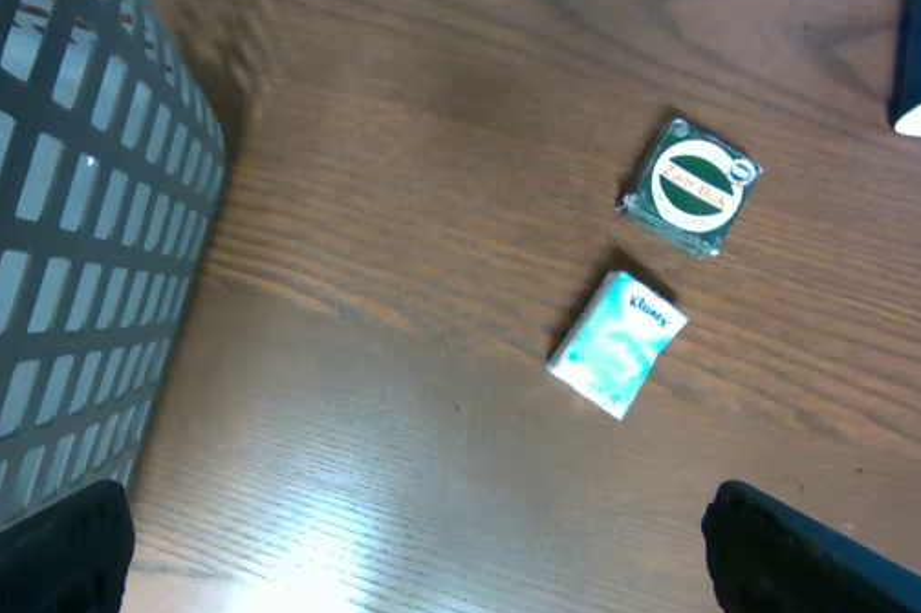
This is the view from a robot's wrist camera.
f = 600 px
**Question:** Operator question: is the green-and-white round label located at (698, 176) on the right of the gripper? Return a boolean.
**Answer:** True

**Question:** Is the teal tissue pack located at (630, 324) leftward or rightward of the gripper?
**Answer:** I'd say right.

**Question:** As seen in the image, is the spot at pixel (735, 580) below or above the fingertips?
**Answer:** The spot at pixel (735, 580) appears below the fingertips in the image.

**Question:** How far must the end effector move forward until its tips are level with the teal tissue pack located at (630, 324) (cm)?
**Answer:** Something like 23.7 cm.

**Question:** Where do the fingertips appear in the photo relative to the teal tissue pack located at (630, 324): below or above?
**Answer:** In the photo, the fingertips are below the teal tissue pack located at (630, 324).

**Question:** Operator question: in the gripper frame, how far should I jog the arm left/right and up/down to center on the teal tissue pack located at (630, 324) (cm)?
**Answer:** Move 12.7 cm right and 9.0 cm down.

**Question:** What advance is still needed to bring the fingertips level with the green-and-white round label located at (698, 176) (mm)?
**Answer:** Around 287 mm forward.

